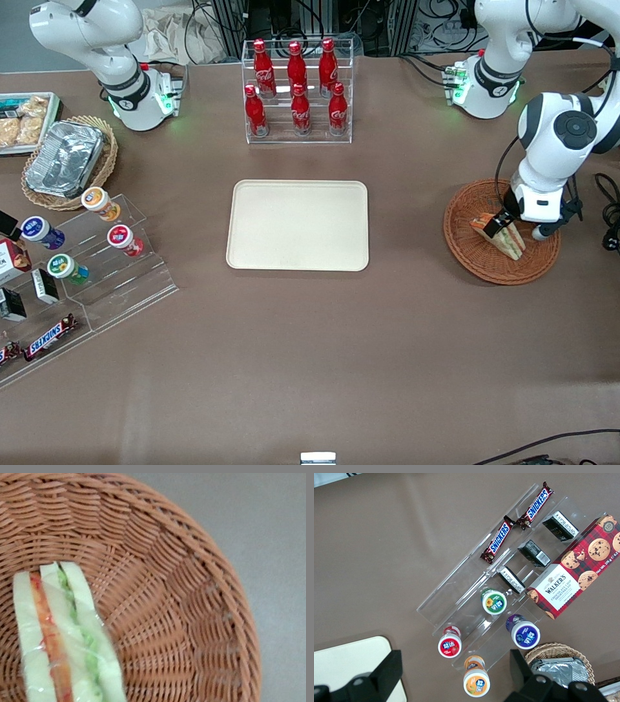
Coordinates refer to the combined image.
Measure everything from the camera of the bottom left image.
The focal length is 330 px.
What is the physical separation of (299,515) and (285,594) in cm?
6.6

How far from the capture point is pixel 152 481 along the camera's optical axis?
268mm

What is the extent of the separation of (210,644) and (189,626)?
0.076ft

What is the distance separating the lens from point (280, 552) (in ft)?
0.921

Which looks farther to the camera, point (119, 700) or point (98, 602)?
point (98, 602)

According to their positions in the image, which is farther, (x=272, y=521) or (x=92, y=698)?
(x=272, y=521)

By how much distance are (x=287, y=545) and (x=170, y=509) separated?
0.393ft

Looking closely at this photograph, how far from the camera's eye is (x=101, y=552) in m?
0.250

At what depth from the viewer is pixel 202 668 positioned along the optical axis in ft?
0.835

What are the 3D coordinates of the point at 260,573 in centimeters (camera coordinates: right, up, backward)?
(8.8, 1.1, -27.9)

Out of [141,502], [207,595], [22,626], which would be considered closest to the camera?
[22,626]

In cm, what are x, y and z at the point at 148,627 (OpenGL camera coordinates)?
(-0.4, -3.2, -25.3)

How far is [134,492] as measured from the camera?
0.216 m

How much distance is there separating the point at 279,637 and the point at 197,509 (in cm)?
12.8

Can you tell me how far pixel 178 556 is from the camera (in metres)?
0.232

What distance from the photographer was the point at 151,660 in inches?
9.96

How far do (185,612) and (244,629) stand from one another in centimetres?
5.1

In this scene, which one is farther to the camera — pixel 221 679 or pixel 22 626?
pixel 221 679

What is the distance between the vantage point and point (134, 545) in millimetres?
245

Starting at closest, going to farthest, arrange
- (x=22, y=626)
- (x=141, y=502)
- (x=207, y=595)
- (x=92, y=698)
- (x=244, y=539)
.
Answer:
(x=92, y=698)
(x=22, y=626)
(x=141, y=502)
(x=207, y=595)
(x=244, y=539)

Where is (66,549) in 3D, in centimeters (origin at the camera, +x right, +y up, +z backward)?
(-6.6, 2.9, -24.6)

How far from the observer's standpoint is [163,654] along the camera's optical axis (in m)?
0.255

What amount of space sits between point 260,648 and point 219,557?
104 millimetres
